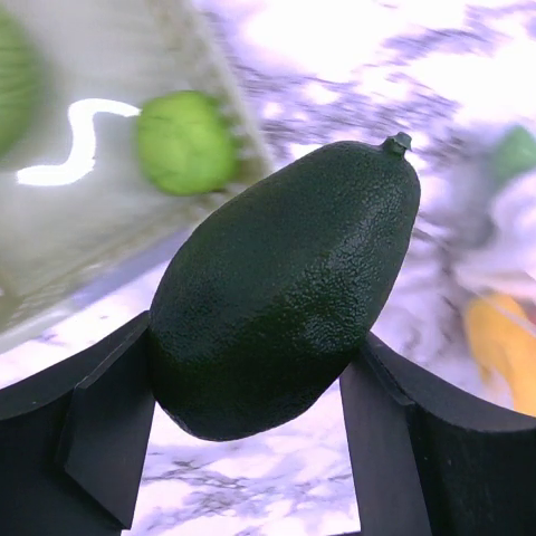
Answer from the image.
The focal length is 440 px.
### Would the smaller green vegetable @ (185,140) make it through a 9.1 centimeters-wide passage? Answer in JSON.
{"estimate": true}

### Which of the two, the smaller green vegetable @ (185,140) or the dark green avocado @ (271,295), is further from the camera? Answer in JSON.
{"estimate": "smaller green vegetable"}

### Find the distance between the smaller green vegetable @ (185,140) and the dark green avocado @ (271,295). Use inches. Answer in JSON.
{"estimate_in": 7.4}

